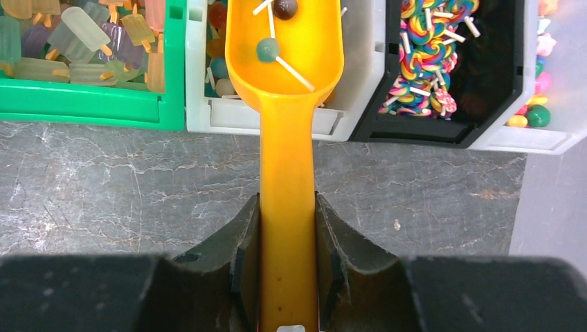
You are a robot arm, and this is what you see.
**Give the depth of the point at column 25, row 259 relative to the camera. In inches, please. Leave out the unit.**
1.3

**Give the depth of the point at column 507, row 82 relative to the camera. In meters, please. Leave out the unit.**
0.227

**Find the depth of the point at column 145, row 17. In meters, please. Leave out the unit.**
0.205

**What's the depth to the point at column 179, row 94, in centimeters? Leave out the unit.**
17.8

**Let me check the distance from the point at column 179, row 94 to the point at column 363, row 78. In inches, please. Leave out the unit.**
4.6

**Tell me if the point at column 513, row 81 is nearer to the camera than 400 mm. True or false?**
true

